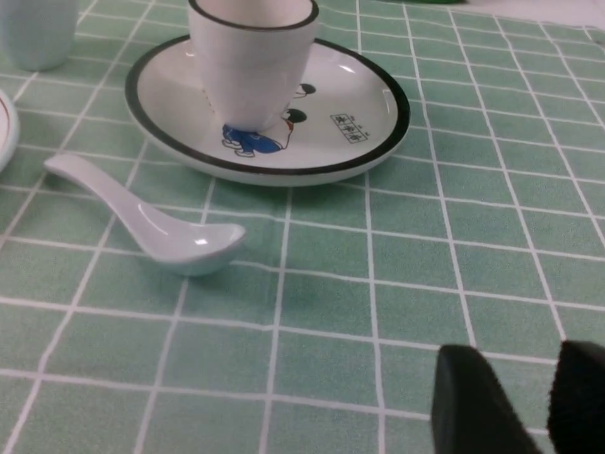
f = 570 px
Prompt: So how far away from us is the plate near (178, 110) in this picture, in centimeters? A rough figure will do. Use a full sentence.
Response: From the lens, the plate near (178, 110) is about 40 cm away.

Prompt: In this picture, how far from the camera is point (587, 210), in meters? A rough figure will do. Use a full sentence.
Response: The distance from the camera to point (587, 210) is 0.38 m.

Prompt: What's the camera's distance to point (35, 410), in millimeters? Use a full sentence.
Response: The z-distance from the camera to point (35, 410) is 235 mm.

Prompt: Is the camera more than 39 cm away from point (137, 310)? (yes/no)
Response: no

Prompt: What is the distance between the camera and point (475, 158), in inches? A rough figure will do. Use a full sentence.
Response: The depth of point (475, 158) is 16 in.

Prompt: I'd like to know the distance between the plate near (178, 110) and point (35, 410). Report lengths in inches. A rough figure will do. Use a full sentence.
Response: The vector from the plate near (178, 110) to point (35, 410) has a length of 9 in.

